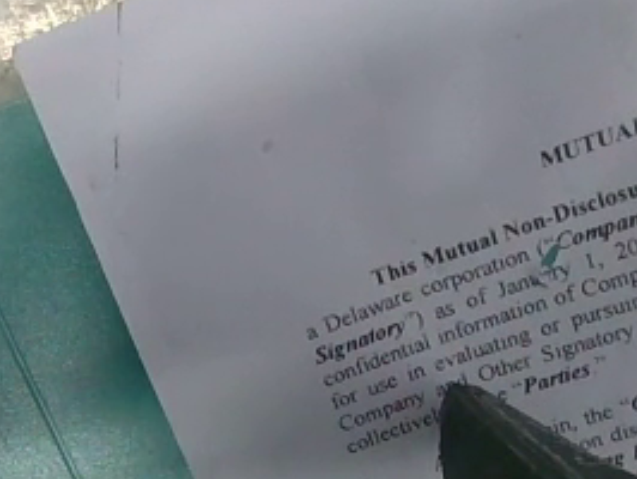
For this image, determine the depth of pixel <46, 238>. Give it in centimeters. 14.0 cm
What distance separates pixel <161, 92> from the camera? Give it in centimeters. 13.7 cm
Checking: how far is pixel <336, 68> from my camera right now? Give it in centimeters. 13.8 cm
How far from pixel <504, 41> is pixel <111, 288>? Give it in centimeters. 6.9 cm
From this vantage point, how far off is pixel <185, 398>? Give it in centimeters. 14.9 cm
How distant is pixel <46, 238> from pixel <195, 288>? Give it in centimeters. 2.4 cm
